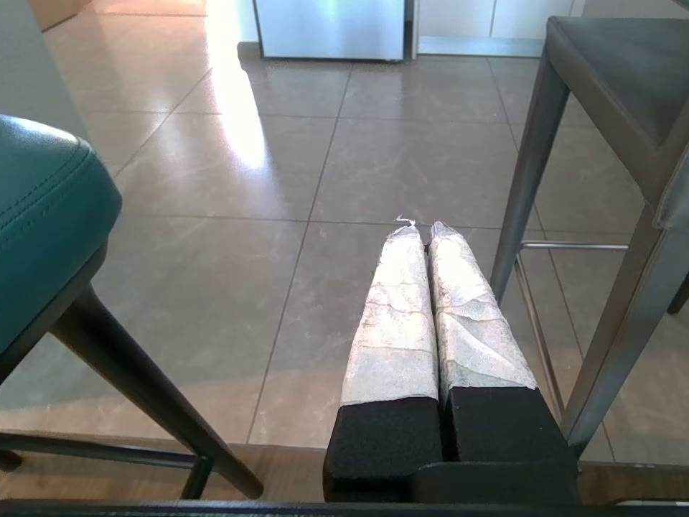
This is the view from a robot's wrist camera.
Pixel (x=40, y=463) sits 76.7 centimetres from the camera.
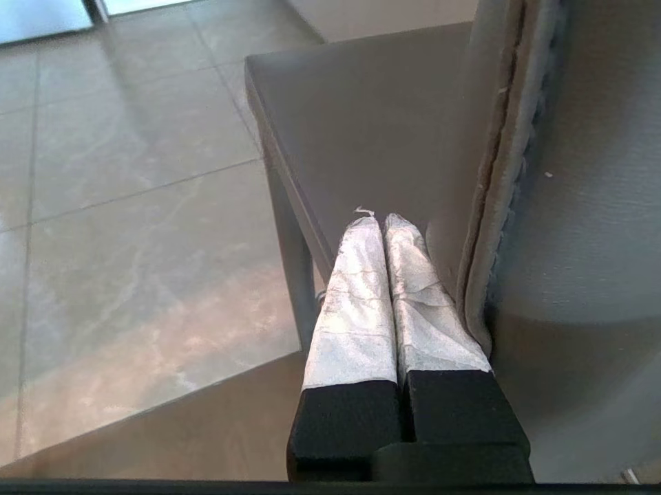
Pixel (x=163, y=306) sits 94.1 centimetres from the camera.
